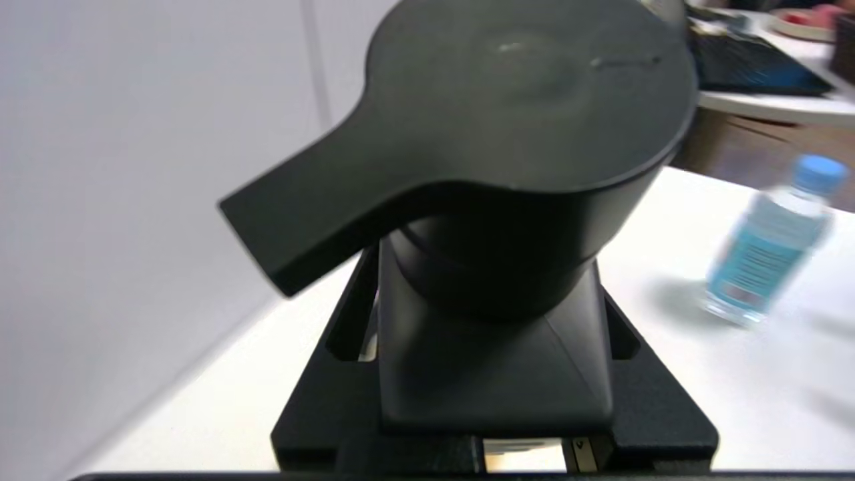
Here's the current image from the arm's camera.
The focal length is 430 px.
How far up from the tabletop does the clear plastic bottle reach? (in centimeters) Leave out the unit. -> 16.4
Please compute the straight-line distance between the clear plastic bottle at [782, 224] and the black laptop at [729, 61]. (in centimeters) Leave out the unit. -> 88.0
